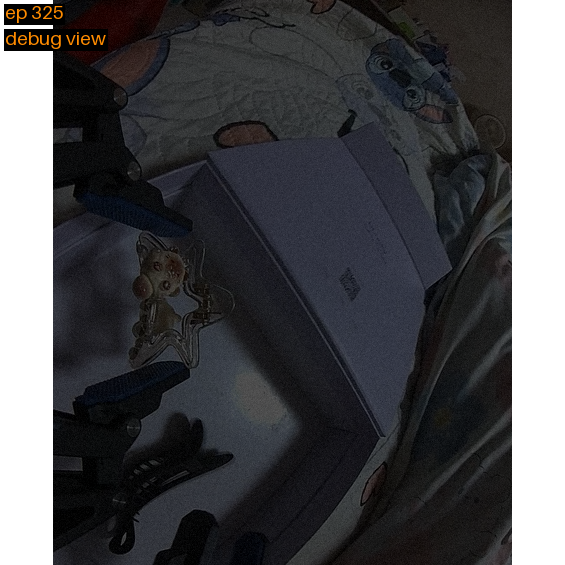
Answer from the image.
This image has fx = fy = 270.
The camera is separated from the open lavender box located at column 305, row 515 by 13.1 centimeters.
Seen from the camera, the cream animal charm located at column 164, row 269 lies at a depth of 8.8 centimeters.
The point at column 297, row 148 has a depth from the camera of 19.3 centimeters.
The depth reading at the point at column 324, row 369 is 16.3 centimeters.
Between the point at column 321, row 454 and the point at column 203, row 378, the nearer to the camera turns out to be the point at column 203, row 378.
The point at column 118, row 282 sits 13.3 centimeters from the camera.
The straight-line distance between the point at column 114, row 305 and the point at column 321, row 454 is 18.5 centimeters.
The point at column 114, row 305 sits 12.9 centimeters from the camera.
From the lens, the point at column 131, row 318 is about 13.5 centimeters away.
